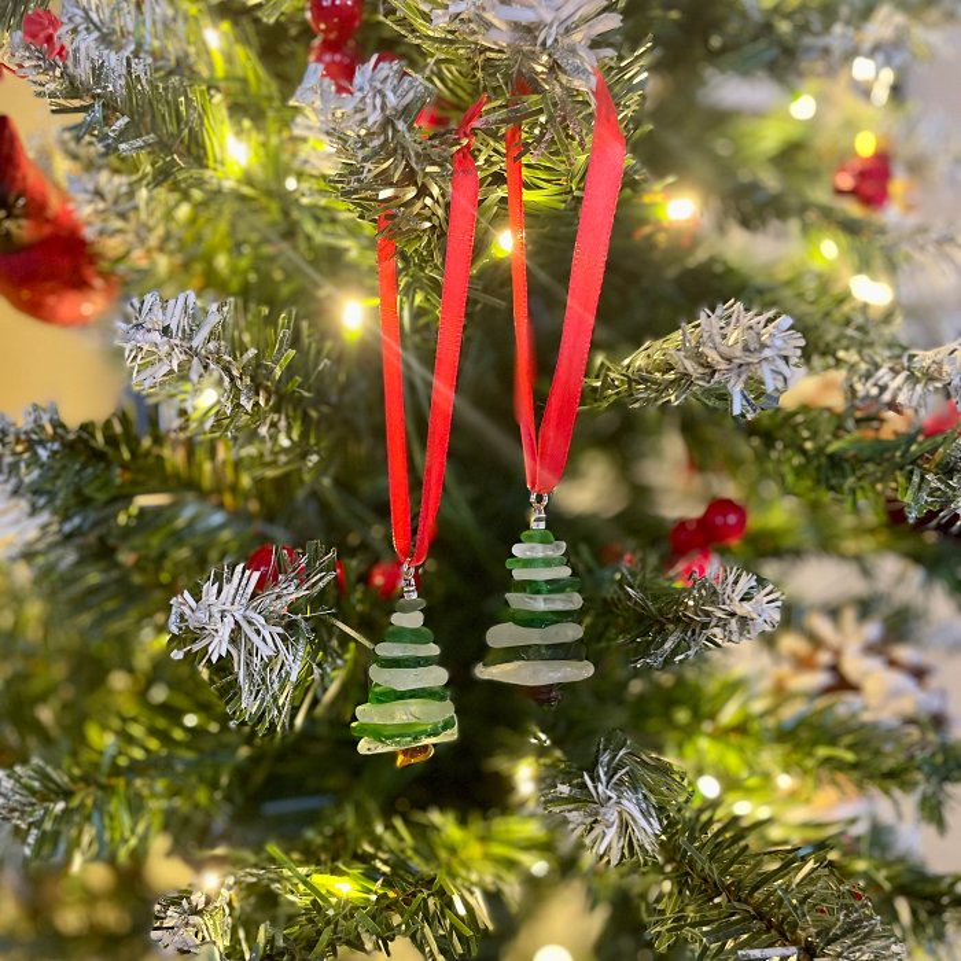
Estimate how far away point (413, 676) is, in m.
0.309
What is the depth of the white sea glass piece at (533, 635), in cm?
30.5
